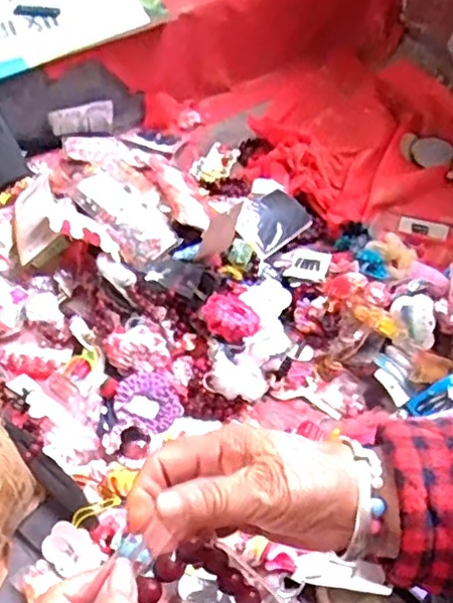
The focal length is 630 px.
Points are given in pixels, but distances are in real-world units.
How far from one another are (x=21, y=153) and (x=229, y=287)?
1.642ft

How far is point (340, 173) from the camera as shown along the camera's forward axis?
1328 mm

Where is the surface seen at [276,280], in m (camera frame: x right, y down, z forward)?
(0.085, -0.026, 1.107)

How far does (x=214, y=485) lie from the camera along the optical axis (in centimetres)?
28.8

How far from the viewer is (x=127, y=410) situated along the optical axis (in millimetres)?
952

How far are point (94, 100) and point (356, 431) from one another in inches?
36.07

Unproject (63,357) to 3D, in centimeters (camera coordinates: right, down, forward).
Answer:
(-26.4, 9.9, 101.4)

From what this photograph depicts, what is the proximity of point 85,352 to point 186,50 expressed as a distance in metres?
0.801

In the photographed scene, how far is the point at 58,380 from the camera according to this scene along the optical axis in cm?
97.4

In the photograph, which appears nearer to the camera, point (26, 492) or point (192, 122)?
point (26, 492)

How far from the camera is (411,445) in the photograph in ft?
1.015

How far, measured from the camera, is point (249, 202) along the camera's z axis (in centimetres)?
121.9

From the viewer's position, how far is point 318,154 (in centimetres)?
133.5

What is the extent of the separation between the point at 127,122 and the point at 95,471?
872 mm

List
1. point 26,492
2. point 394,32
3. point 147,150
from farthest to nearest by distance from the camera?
point 394,32
point 147,150
point 26,492

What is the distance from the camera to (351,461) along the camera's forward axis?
0.310m

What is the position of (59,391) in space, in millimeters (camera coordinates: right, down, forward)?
(-257, 144, 953)

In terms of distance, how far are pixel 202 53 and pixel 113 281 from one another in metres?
0.723

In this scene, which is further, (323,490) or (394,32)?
(394,32)

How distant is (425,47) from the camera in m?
1.741

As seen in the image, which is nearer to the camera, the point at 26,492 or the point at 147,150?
the point at 26,492

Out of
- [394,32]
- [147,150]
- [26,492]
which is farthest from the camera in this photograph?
[394,32]

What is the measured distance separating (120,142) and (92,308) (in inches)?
19.57
